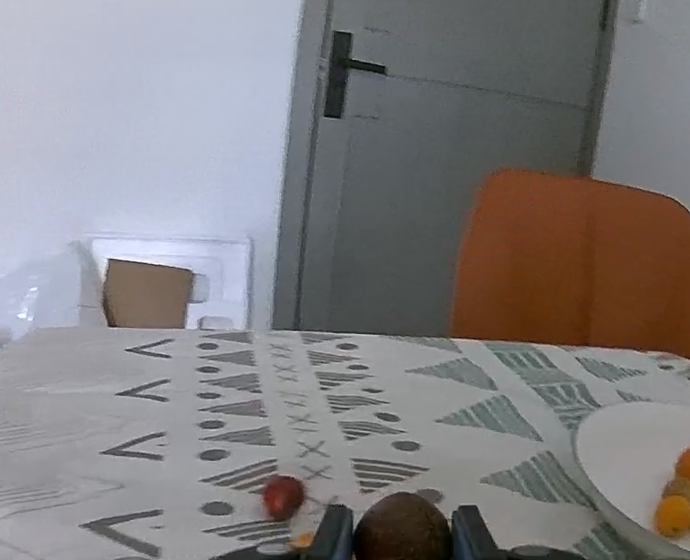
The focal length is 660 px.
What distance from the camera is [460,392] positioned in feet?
1.702

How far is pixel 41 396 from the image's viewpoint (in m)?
0.455

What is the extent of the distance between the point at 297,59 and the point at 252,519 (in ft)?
4.993

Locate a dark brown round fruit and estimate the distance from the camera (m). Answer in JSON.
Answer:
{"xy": [402, 541], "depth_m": 0.130}

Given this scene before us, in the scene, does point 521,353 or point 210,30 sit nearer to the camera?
point 521,353

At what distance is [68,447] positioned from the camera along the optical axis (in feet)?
1.279

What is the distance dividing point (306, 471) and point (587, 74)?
1.741m

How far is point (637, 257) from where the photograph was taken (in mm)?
927

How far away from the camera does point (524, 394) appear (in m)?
0.522

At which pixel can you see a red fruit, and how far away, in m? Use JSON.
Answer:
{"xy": [283, 496], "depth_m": 0.344}

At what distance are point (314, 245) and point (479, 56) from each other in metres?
0.704

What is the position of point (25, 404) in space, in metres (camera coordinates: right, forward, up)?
(-0.239, 0.441, -0.085)

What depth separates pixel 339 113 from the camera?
5.701ft

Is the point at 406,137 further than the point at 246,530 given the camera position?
Yes

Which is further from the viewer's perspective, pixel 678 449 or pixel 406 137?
pixel 406 137

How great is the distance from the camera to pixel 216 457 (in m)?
0.389

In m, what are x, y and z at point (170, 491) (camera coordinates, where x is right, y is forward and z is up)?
(-0.103, 0.357, -0.119)

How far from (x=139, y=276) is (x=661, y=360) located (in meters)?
1.419

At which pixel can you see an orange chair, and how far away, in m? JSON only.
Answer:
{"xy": [595, 262], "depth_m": 0.930}

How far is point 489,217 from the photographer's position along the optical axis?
86.0 cm

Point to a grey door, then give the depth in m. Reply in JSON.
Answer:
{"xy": [458, 68], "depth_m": 1.743}
